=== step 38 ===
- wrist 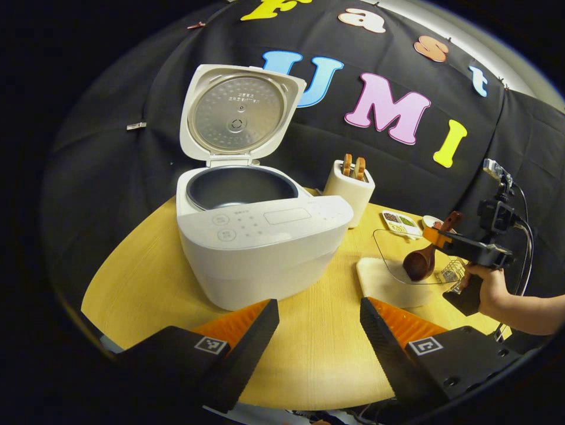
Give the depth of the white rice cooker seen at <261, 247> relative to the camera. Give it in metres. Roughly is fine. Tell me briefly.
The camera is 0.17 m from the white rice cooker seen at <261, 247>.
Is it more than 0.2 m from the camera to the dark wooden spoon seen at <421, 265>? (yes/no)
yes
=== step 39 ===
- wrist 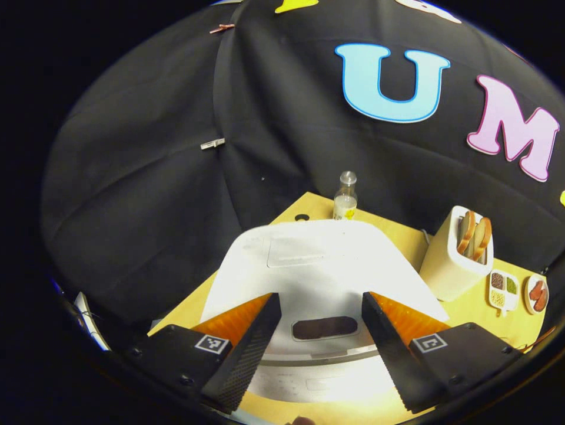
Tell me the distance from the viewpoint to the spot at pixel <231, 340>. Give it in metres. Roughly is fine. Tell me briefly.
Maybe 0.08 m.
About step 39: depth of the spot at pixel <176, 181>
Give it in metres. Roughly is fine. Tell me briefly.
0.65 m or so.
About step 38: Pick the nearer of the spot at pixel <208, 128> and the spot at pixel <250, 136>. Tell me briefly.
Pretty sure it's the spot at pixel <208, 128>.
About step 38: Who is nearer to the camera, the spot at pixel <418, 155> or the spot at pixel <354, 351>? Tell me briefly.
That would be the spot at pixel <354, 351>.
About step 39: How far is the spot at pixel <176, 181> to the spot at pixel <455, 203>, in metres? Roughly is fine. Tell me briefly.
I'd say 0.97 m.
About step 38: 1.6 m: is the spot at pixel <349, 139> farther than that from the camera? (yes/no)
no
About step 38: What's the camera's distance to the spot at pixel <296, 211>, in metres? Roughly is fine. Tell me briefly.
Approximately 0.21 m.
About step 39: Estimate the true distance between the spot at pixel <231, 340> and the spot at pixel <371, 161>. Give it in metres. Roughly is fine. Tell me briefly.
Roughly 0.56 m.
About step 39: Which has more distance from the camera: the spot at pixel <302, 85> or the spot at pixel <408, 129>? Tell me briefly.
The spot at pixel <302, 85> sits farther back.
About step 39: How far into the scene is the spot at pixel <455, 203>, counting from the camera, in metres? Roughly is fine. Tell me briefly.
Roughly 0.38 m from the viewpoint.
